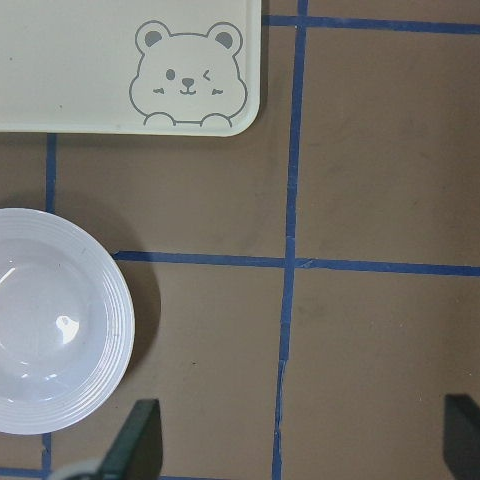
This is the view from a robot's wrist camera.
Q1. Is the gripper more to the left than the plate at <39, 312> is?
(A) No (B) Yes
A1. (A) No

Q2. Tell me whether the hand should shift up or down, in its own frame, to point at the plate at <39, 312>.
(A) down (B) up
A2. (A) down

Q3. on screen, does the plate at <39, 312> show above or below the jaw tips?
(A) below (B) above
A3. (B) above

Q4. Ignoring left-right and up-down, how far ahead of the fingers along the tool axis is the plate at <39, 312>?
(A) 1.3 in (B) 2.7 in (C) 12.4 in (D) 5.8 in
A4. (C) 12.4 in

